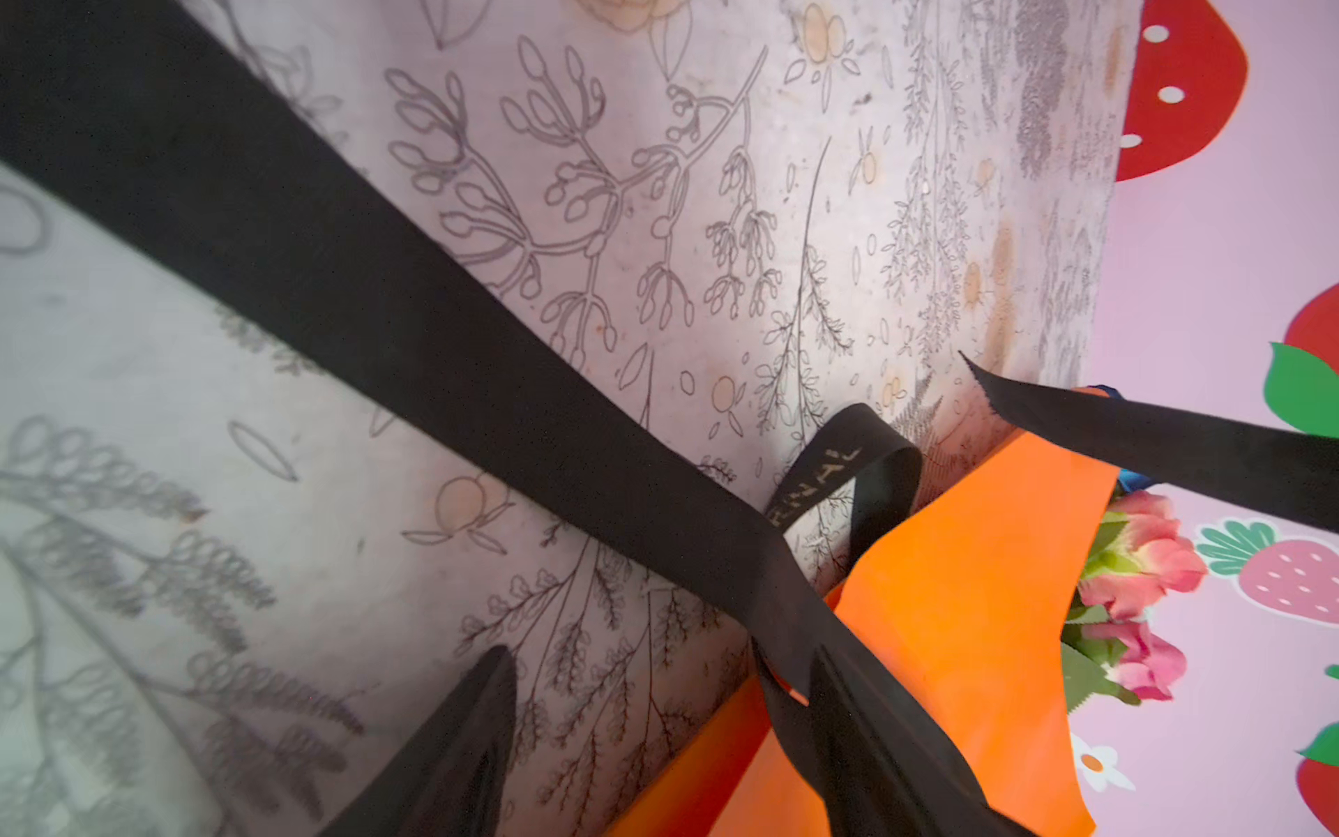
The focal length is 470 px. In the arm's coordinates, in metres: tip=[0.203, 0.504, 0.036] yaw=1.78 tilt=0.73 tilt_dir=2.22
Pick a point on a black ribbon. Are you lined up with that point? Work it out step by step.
Black ribbon: at (363, 311)
Going straight down, the gripper lands at: (597, 622)
Offset right in the picture ≈ -0.041 m
Offset up in the picture ≈ 0.067 m
Picture right, in the arm's axes = (cos(yaw), sin(yaw)) = (cos(1.78), sin(1.78)) = (-0.208, 0.978)
Picture up, in the arm's axes = (-sin(yaw), cos(yaw)) = (-0.978, -0.208)
Move = offset right × picture right + offset up × picture up = -0.041 × (-0.208, 0.978) + 0.067 × (-0.978, -0.208) = (-0.057, -0.054) m
Goal = tip + move = (0.203, 0.504) + (-0.057, -0.054) = (0.146, 0.450) m
Length of the move = √((-0.057)² + (-0.054)²) = 0.079 m
Lined up (within 0.02 m)? 0.079 ≥ 0.02, so no
